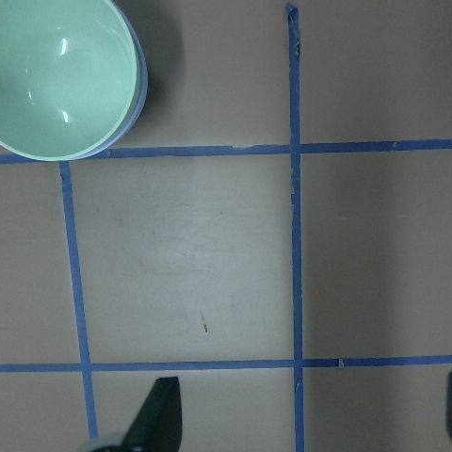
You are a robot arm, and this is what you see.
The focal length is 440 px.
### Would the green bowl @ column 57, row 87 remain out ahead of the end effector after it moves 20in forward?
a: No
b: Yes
a: No

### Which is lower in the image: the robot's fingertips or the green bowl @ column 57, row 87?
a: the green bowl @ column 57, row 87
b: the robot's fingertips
b: the robot's fingertips

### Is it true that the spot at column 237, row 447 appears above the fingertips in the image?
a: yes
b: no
b: no

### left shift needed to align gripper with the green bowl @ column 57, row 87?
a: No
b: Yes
b: Yes

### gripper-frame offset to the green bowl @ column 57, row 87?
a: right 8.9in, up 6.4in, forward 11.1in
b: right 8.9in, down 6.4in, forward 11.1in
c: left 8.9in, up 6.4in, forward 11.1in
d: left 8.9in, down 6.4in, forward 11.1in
c: left 8.9in, up 6.4in, forward 11.1in

